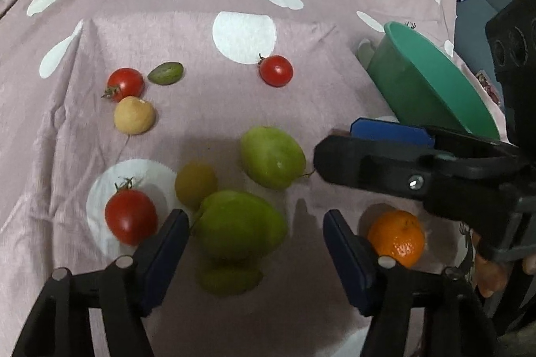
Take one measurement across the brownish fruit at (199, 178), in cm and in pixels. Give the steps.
True span: about 2.8 cm
Edge pixels: (178, 200), (212, 166)
Span in the image = sqrt((212 - 178)^2 + (200 - 166)^2) = 48 px
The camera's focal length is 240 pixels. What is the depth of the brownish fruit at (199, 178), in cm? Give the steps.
Depth = focal length * true span / span in the image = 240 * 2.8 / 48 = 14.0 cm
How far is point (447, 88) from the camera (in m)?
0.283
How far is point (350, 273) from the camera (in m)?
0.074
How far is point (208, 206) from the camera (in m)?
0.117
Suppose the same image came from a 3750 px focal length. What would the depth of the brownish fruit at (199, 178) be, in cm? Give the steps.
Depth = focal length * true span / span in the image = 3750 * 2.8 / 48 = 218.8 cm
